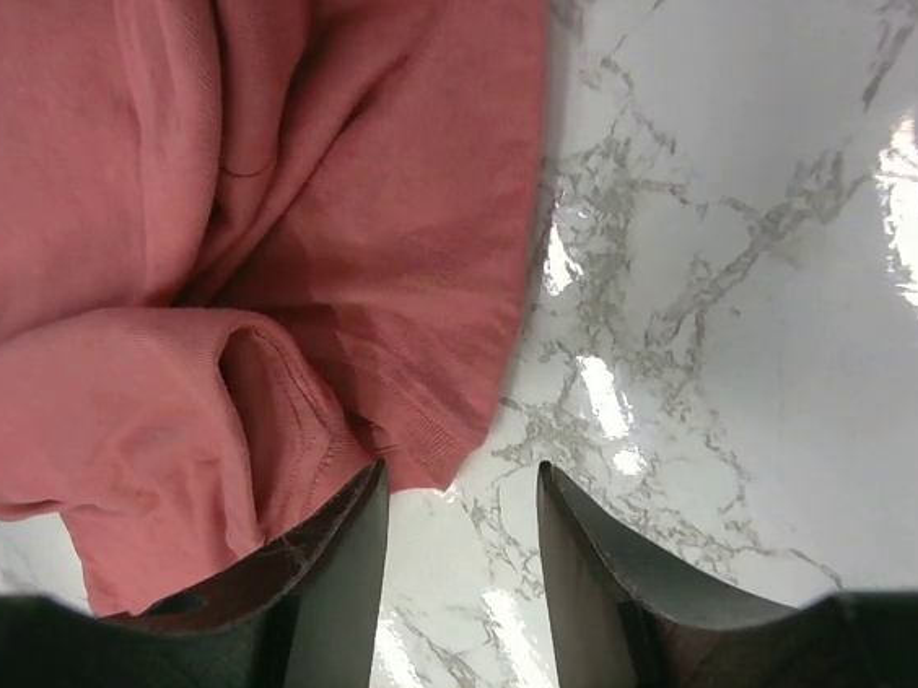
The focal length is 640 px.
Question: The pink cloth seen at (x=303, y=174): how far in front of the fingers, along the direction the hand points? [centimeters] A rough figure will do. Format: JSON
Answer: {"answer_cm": 8}

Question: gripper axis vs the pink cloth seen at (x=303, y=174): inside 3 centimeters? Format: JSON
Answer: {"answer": false}

